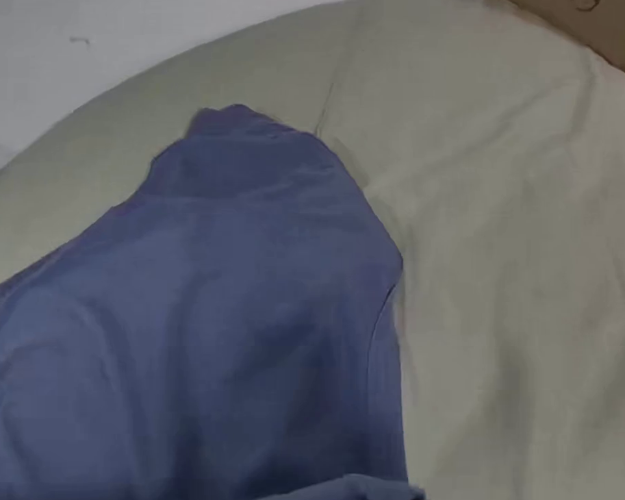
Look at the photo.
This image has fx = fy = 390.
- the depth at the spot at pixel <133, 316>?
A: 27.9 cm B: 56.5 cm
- A: 27.9 cm
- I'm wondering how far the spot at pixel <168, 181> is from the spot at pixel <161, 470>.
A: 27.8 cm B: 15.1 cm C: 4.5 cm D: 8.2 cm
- A: 27.8 cm
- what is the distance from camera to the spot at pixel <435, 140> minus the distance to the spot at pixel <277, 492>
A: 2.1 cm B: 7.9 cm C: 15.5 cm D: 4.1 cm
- C: 15.5 cm
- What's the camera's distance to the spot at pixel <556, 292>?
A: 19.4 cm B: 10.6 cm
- A: 19.4 cm
